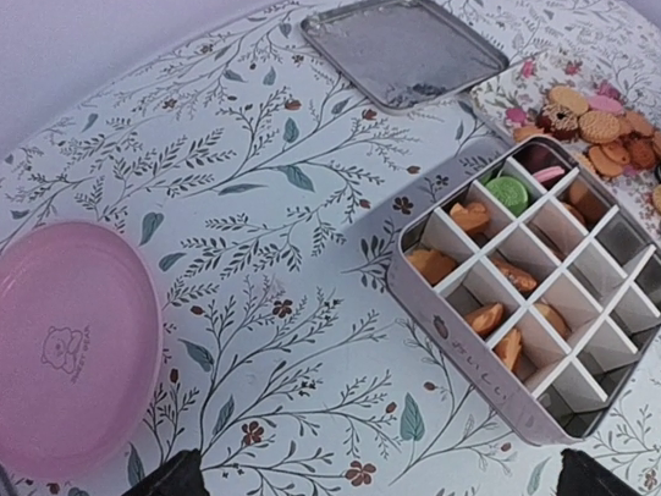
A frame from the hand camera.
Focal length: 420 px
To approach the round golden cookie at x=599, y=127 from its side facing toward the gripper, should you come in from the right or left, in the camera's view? left
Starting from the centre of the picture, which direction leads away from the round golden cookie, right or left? left
